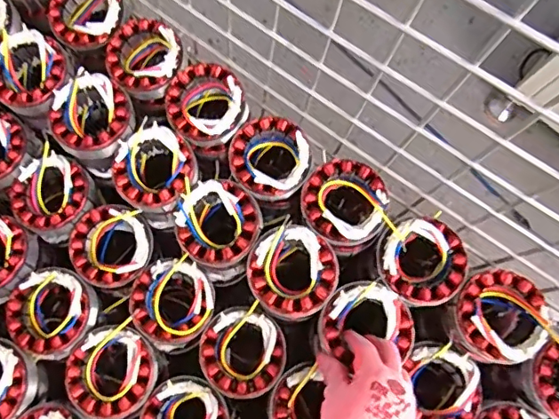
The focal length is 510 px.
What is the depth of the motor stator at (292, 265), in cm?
50.8
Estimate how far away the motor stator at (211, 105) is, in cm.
55.5
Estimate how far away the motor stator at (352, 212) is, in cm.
53.4
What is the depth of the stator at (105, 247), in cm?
55.6
